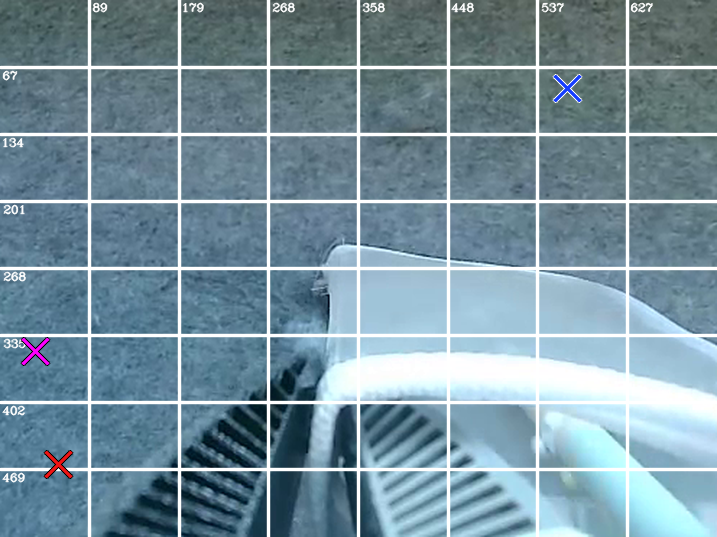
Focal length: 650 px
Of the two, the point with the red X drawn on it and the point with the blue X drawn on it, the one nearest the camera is the point with the red X drawn on it.
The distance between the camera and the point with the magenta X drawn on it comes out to 11.8 inches.
